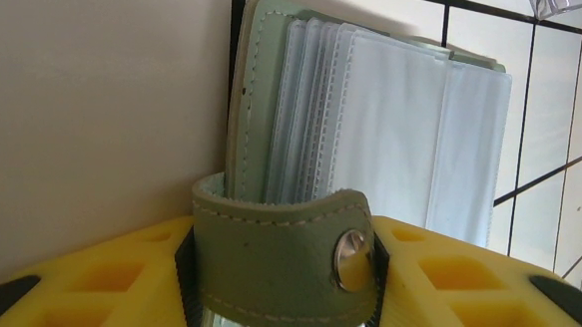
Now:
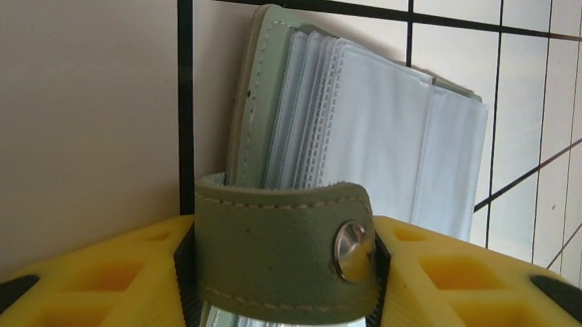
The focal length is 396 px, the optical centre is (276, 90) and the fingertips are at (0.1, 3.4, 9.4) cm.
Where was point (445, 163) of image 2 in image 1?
[465, 141]
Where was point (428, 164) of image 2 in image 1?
[446, 145]
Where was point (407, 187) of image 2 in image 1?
[424, 170]
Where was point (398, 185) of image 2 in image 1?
[414, 169]
